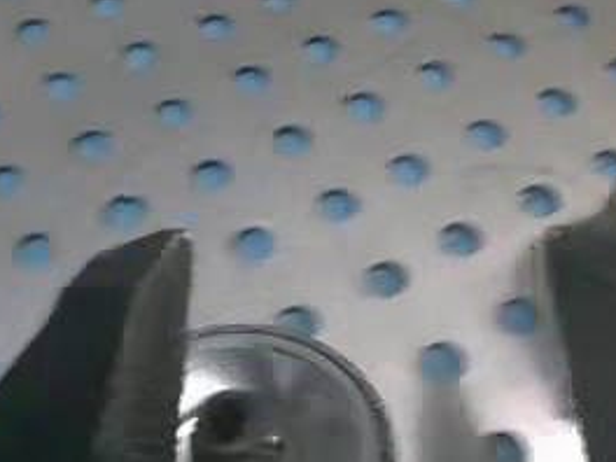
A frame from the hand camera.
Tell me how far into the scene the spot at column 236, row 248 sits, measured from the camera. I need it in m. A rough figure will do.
0.14 m
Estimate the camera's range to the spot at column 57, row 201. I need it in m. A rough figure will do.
0.14 m
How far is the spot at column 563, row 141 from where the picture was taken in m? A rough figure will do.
0.15 m
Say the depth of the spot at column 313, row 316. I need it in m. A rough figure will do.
0.13 m
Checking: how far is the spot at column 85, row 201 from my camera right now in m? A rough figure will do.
0.14 m
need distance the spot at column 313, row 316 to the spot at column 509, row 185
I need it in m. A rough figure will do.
0.04 m
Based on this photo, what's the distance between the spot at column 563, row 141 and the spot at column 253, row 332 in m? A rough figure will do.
0.07 m
